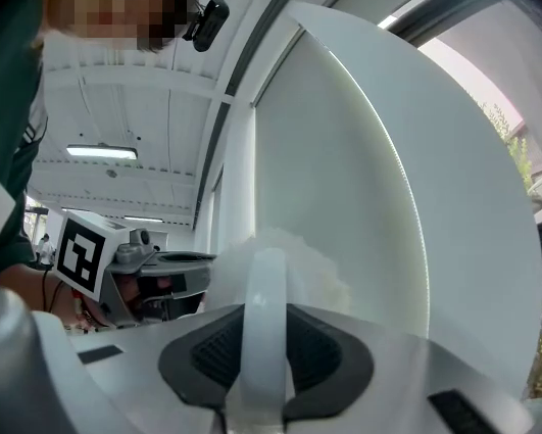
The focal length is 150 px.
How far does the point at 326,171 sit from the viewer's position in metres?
0.466

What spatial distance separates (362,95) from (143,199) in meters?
4.800

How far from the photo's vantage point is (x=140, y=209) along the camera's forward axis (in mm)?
3755

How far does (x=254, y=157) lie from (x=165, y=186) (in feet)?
9.653

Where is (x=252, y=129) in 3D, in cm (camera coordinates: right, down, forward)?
(-14.6, -70.3, 115.5)

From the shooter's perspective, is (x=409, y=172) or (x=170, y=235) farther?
(x=170, y=235)

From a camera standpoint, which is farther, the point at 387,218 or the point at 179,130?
the point at 179,130

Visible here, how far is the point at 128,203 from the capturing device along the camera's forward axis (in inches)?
137.92

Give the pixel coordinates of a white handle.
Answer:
(263, 306)

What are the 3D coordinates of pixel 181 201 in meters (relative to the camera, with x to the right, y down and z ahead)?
(-2.368, -0.425, 3.777)

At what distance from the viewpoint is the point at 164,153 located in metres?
2.132

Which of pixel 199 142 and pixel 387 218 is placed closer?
pixel 387 218

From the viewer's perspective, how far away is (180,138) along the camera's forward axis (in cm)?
189.8

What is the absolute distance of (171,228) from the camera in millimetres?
5461

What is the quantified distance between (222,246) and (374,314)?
799mm

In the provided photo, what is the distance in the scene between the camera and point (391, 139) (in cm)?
28.3

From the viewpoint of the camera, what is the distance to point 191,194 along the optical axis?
342.7 centimetres

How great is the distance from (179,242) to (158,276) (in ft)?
20.881
